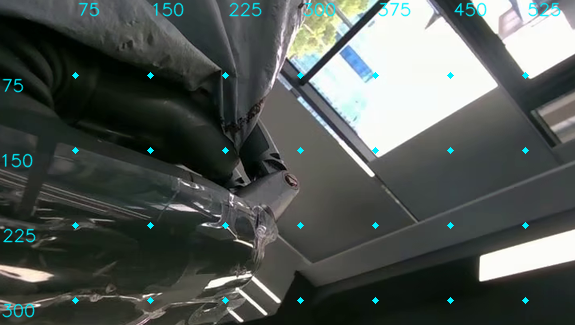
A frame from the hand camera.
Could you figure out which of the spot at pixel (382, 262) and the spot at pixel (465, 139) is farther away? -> the spot at pixel (382, 262)
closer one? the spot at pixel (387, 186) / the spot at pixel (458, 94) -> the spot at pixel (458, 94)
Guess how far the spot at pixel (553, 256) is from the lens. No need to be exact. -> about 1.5m
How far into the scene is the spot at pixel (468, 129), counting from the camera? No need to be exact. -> about 2.3m
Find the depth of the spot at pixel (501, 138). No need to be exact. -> about 2.3m
